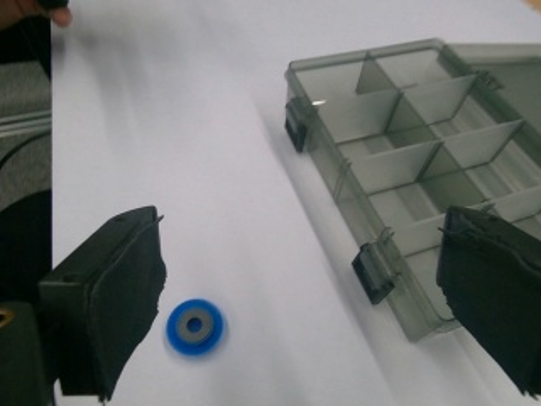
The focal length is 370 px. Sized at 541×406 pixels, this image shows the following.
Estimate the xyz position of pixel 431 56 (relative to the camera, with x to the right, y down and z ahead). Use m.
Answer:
(0.128, -0.116, 0.291)

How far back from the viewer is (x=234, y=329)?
0.195 metres

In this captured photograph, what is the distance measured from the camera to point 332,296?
0.209m

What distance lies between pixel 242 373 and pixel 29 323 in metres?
0.142

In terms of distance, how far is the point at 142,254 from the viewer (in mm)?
84

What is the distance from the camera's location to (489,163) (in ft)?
0.890

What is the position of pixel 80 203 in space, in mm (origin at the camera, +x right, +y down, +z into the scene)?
(-123, 1, 236)

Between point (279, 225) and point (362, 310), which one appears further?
point (279, 225)

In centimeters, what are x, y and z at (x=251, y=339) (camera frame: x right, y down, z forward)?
(-1.0, 7.2, 19.3)

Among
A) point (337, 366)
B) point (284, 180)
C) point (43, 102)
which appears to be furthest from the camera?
point (43, 102)

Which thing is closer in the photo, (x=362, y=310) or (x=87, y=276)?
(x=87, y=276)

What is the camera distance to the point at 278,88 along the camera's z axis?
31.1 cm

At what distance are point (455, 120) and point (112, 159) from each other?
0.266 metres

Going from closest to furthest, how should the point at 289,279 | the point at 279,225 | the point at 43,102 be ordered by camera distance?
the point at 289,279
the point at 279,225
the point at 43,102

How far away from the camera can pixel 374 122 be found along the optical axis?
268mm

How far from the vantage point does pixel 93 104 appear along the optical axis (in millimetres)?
290

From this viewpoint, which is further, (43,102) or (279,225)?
(43,102)

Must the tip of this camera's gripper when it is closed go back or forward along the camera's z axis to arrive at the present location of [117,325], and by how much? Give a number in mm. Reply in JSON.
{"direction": "back", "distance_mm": 40}

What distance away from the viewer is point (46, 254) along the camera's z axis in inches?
11.81

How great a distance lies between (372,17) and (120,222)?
38.5 cm

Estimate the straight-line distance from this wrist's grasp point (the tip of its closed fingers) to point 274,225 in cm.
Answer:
12.2

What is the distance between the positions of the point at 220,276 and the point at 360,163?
0.105m

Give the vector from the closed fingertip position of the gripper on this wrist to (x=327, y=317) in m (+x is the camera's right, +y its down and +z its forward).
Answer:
(0.024, 0.056, 0.090)

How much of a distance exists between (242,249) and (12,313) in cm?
16.3

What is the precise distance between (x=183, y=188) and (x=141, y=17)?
0.724 ft

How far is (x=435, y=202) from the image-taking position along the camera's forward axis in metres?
0.245

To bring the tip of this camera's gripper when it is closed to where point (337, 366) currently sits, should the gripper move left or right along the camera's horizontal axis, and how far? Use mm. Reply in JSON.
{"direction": "right", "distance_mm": 27}
